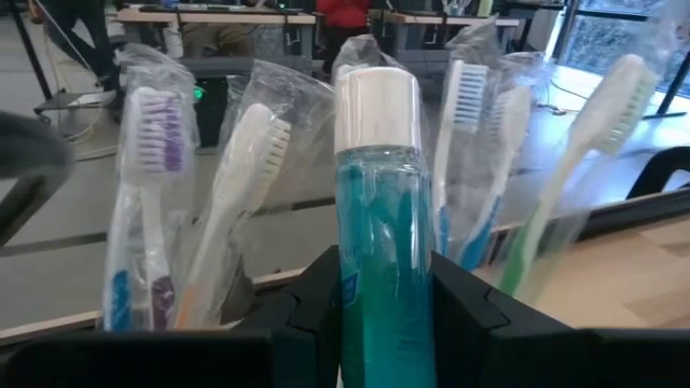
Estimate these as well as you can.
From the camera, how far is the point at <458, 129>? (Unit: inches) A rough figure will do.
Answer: Its depth is about 6 inches.
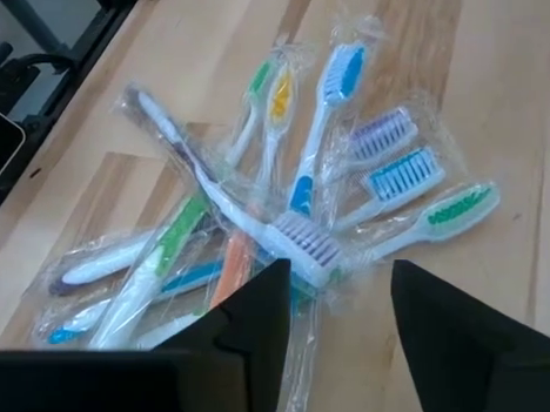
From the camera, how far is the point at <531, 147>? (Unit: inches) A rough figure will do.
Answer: Its depth is about 6 inches.
